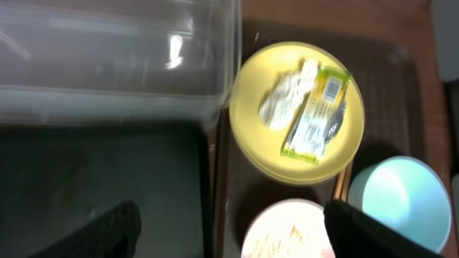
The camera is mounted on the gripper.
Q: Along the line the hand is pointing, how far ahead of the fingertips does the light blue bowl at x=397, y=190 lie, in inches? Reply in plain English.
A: Only counting the approach direction, the light blue bowl at x=397, y=190 is forward of the fingertip plane by 7.3 in.
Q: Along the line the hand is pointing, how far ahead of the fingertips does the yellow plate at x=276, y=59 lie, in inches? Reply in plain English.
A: Only counting the approach direction, the yellow plate at x=276, y=59 is forward of the fingertip plane by 10.2 in.
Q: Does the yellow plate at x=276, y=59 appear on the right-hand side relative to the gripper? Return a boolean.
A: True
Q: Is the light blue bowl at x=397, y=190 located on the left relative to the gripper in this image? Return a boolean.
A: False
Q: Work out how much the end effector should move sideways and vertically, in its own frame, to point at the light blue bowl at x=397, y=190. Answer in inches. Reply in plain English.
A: The sideways and vertical offset from the gripper's axis to the light blue bowl at x=397, y=190 is 9.2 in right and 5.8 in down.
